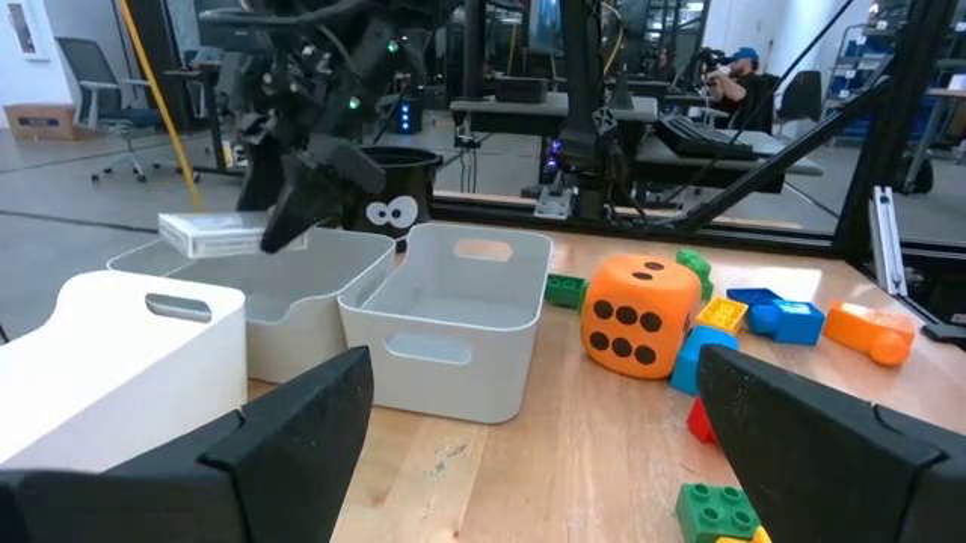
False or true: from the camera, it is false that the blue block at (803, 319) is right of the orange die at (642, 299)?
False.
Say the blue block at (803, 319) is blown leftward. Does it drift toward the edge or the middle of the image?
The middle.
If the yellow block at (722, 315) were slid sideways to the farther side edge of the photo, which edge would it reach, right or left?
Left.
